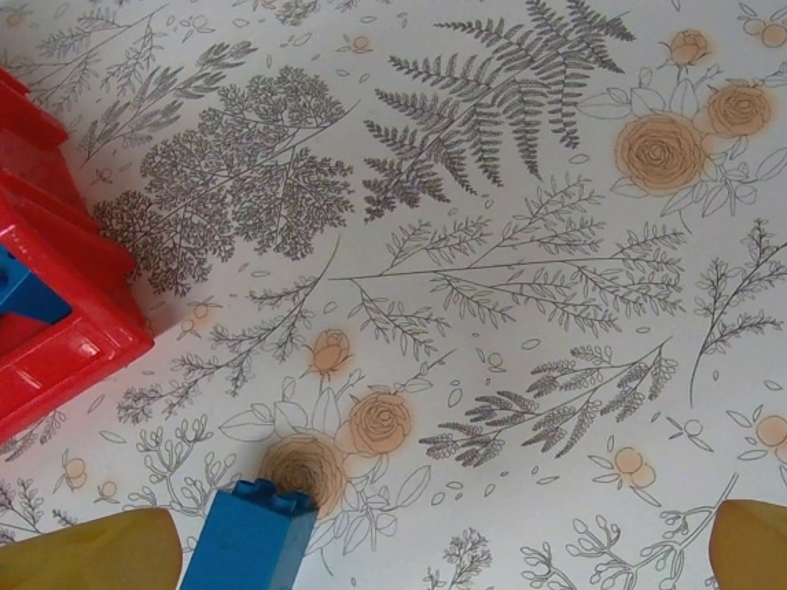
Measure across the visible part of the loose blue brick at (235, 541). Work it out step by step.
Real span ≈ 4.1 cm
Opposite edges: (202, 528), (298, 566)
Span in pixels = √((298 − 202)² + (566 − 528)²) = 103 px
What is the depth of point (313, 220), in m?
0.257
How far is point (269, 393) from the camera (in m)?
0.240
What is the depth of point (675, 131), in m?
0.245
